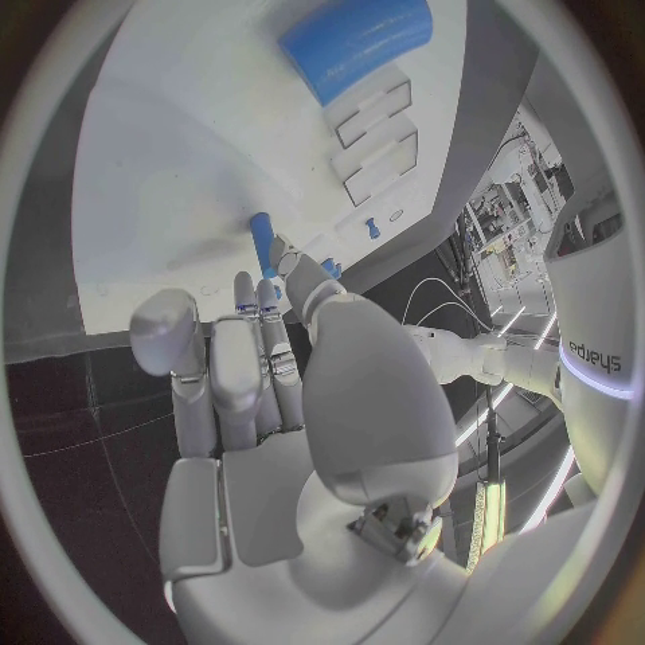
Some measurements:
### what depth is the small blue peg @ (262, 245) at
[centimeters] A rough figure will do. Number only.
12

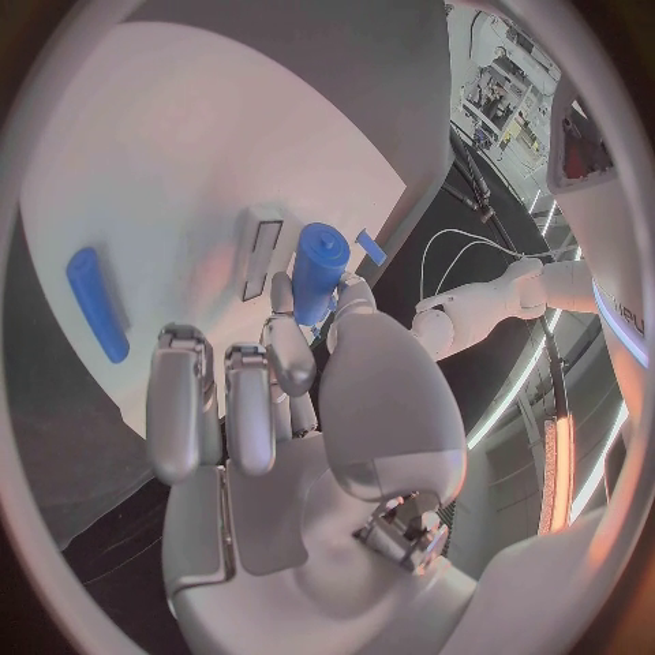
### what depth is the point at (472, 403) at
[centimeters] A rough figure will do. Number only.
82

